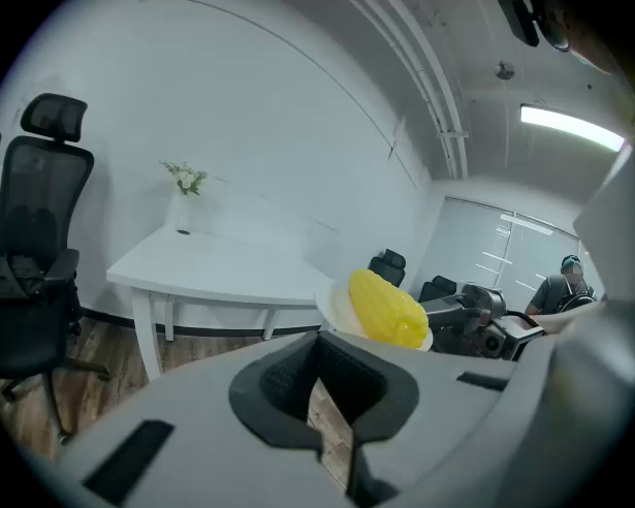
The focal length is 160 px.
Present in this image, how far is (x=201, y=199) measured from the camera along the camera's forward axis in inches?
29.12

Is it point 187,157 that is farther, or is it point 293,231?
point 293,231

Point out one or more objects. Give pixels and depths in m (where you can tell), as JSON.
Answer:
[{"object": "plate", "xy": [340, 308]}, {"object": "corn", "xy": [387, 306]}, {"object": "person", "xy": [565, 287]}, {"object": "table", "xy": [209, 272], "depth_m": 0.438}]

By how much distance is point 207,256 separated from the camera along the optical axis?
0.537 m

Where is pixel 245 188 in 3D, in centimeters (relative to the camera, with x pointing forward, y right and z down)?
(86.5, -44.1, -40.4)

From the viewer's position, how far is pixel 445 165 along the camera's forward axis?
6.373ft

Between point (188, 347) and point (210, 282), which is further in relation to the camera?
point (188, 347)

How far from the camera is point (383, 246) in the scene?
1.906 m

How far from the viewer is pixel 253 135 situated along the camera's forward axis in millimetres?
778

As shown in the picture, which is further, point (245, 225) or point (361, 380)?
point (245, 225)

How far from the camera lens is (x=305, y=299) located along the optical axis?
55.5 cm

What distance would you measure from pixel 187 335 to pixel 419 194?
3213mm

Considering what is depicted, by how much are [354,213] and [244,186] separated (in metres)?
0.995

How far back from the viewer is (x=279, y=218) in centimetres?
105.6

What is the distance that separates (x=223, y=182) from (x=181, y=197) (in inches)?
10.77

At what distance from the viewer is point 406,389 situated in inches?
1.65

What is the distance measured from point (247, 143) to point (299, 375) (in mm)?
1096

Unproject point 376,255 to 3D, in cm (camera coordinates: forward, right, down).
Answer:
(187.2, 73.1, 1.8)
